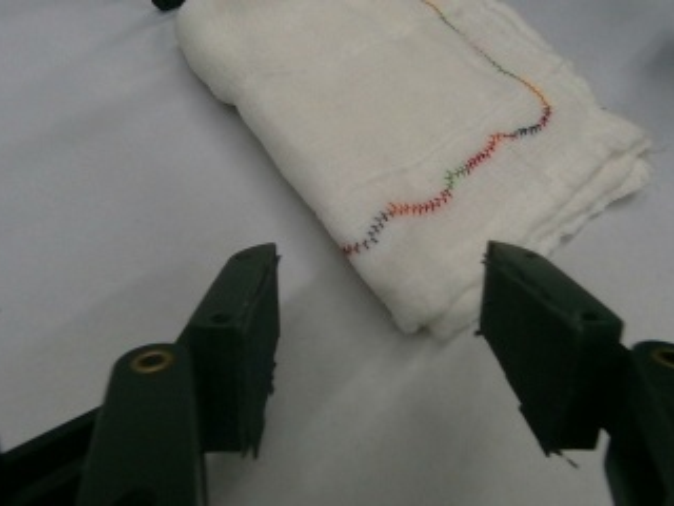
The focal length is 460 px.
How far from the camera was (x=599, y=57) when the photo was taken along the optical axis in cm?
23.3

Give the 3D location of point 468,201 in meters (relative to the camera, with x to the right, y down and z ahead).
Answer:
(0.041, -0.016, 0.144)

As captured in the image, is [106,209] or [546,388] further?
[106,209]

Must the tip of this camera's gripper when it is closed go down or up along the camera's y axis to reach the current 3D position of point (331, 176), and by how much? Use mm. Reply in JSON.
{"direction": "up", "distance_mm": 30}

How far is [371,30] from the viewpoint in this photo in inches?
6.80

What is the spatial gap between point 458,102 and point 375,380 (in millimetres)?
103

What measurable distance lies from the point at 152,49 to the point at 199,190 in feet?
0.215

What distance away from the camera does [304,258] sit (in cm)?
13.9

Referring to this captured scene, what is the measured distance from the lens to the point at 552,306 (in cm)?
7.5

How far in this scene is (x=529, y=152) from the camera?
161mm

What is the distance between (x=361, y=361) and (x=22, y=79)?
0.142 m

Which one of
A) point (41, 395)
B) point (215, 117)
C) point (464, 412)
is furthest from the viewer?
point (215, 117)

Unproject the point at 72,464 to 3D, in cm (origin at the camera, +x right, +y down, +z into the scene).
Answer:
(-3.6, 2.9, 6.2)

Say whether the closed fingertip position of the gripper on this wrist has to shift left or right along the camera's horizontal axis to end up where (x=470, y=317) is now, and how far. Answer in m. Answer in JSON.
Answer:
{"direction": "right", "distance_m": 0.030}

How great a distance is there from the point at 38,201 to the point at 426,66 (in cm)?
13.7

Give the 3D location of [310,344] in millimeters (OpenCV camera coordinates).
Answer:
(-7, 25, 126)

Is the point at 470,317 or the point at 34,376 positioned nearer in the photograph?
the point at 34,376

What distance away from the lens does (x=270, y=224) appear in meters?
0.142

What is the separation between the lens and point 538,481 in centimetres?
12.2

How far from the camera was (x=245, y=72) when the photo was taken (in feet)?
0.485

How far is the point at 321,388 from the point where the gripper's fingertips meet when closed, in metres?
0.032

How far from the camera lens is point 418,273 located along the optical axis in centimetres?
12.5

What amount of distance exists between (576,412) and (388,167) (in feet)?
0.291

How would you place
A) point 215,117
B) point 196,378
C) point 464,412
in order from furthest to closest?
point 215,117 → point 464,412 → point 196,378

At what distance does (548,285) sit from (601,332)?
0.013m

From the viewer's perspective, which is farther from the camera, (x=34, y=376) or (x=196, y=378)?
(x=34, y=376)

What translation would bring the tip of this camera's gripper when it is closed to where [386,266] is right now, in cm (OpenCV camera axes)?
(0.5, -0.4, 1.0)
